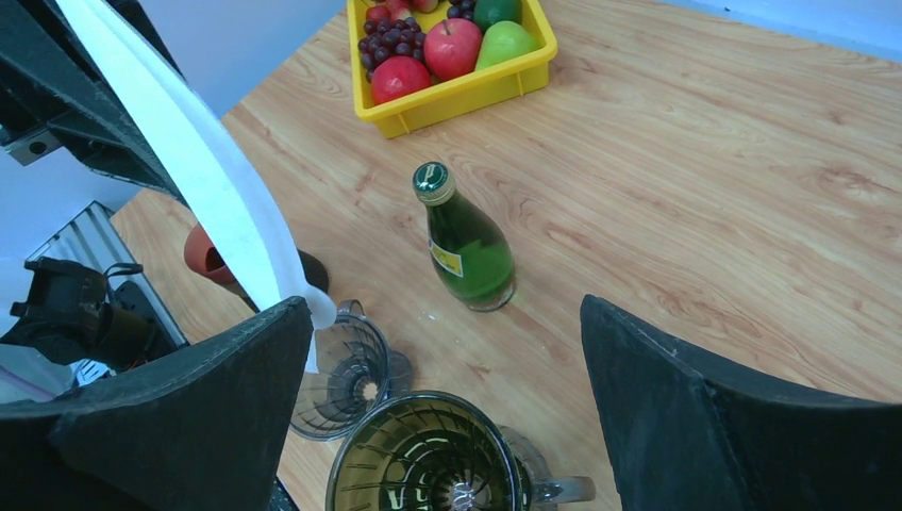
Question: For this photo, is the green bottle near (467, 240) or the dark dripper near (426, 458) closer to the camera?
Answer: The dark dripper

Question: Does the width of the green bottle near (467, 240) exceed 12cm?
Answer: No

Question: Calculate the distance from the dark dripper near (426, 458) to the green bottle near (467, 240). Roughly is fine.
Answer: 16cm

